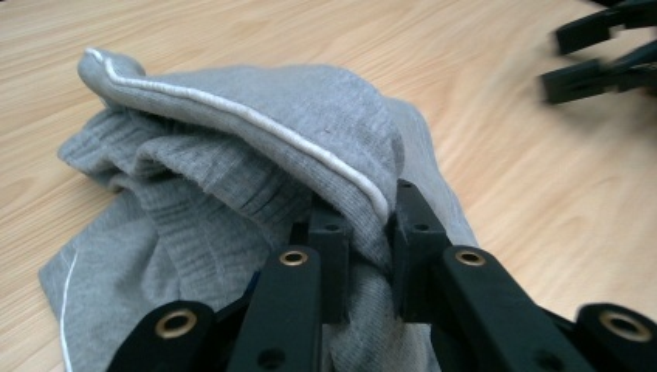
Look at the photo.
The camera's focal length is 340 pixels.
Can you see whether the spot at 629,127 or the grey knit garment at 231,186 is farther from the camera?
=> spot at 629,127
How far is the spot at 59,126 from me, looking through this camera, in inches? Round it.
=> 9
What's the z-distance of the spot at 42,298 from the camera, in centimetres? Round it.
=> 16
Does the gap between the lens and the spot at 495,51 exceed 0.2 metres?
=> yep
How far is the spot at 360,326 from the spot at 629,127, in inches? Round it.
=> 11
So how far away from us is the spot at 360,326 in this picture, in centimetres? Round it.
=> 8
